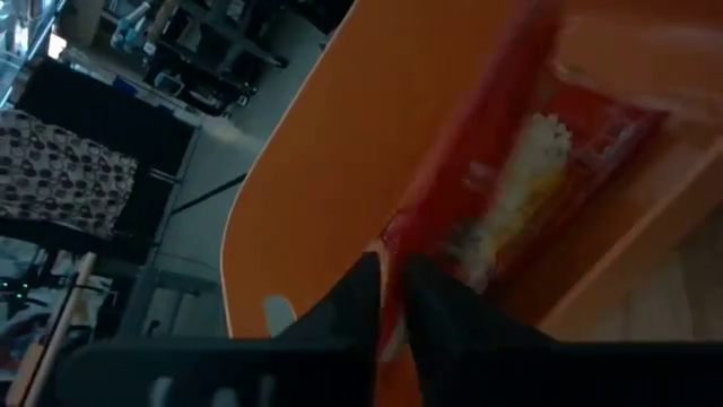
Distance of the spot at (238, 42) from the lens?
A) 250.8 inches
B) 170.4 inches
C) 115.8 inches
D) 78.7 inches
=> C)
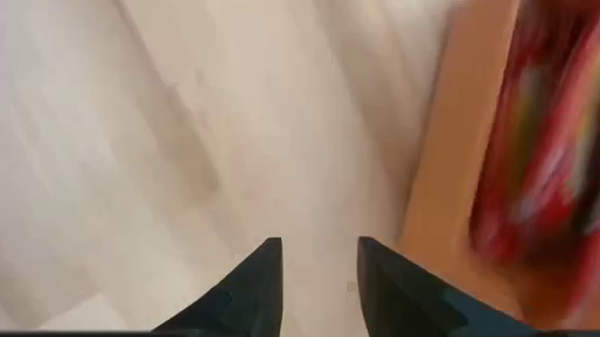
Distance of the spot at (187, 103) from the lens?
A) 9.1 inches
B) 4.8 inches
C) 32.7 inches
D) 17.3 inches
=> A)
